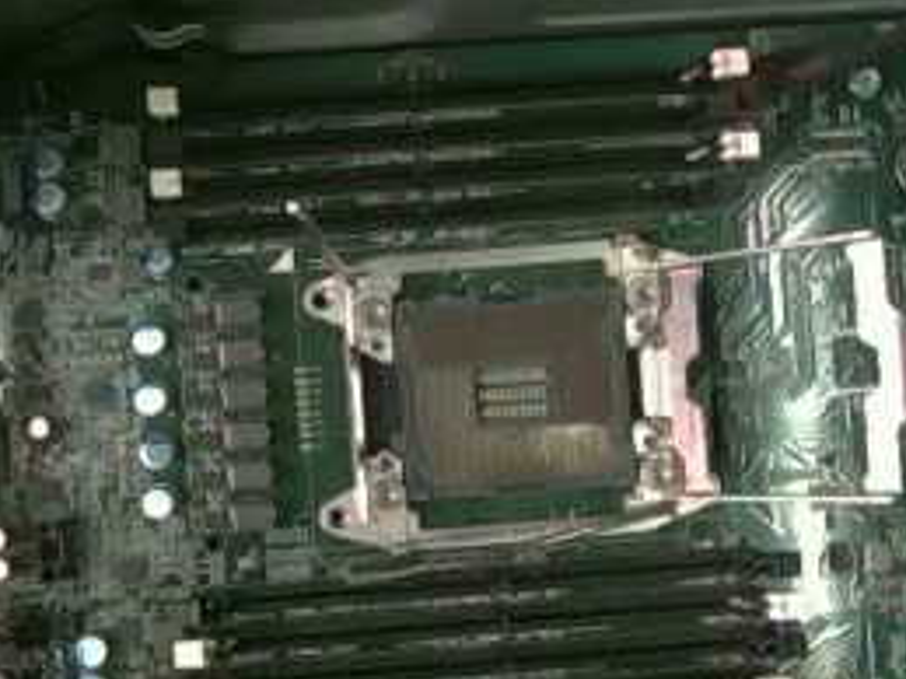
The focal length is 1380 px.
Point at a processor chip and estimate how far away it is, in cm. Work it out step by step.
Position in the image: (512, 386)
Edges: (399, 401), (629, 385)
Size in pixels = sqrt((629 - 399)**2 + (401 - 385)**2) = 231 px
True size ~ 5.9 cm
Depth = focal length * true size / size in pixels = 1380 * 5.9 / 231 = 35.2 cm
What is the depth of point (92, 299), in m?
0.354
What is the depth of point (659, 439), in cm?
35.2
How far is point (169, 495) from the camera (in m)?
0.350
